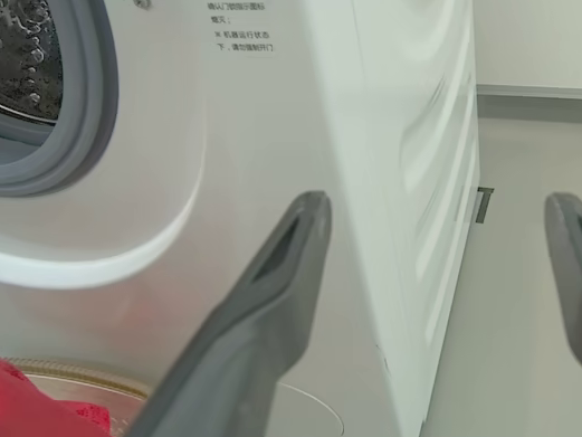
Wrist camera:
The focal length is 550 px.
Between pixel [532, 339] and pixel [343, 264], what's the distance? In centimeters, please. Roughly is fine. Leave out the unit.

37

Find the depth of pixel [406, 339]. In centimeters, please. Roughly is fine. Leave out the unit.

46

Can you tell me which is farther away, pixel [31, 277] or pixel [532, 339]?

pixel [532, 339]

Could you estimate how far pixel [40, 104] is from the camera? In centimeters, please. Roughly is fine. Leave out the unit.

52

